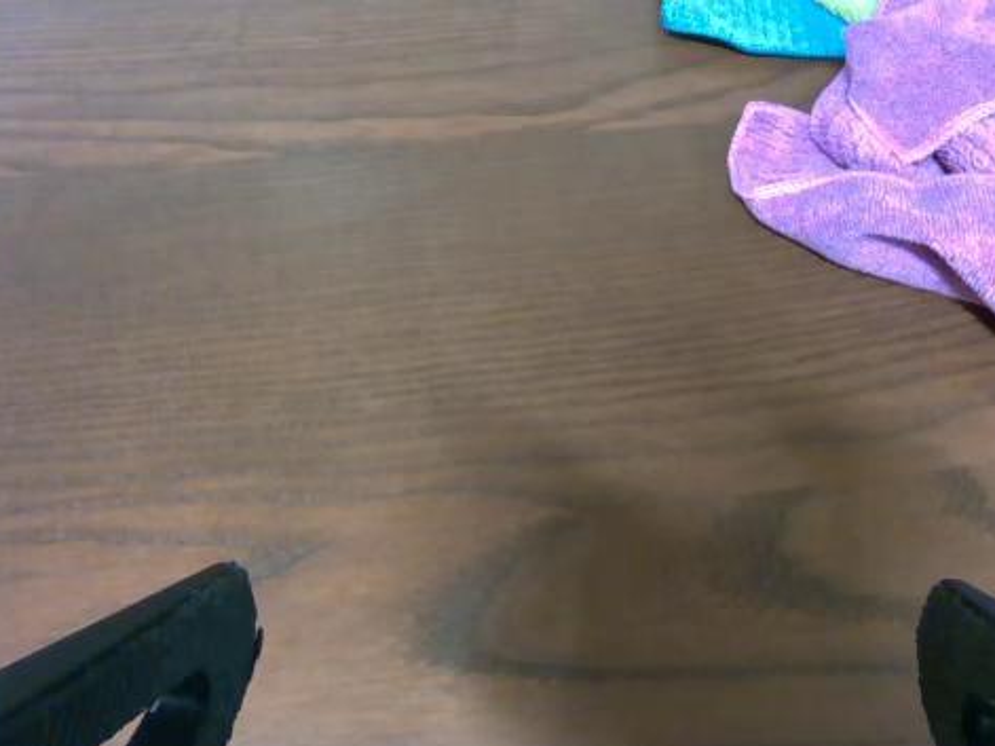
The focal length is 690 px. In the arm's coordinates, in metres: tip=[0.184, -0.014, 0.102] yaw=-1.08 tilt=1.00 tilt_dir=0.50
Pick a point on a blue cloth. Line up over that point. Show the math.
Blue cloth: at (812, 34)
Going straight down, the gripper lands at: (588, 721)
Gap right in the image ≈ 0.113 m
Gap up in the image ≈ 0.311 m
Image right, in the arm's axes = (cos(yaw), sin(yaw)) = (cos(-1.08), sin(-1.08)) = (0.471, -0.882)
Image up, in the arm's axes = (-sin(yaw), cos(yaw)) = (0.882, 0.471)
Move = gap right × image right + gap up × image up = 0.113 × (0.471, -0.882) + 0.311 × (0.882, 0.471) = (0.328, 0.047) m
Goal = tip + move = (0.184, -0.014) + (0.328, 0.047) = (0.512, 0.033) m
Length of the move = √(0.328² + 0.047²) = 0.331 m
Lined up before the move (within 0.02 m)? 0.331 ≥ 0.02, so no
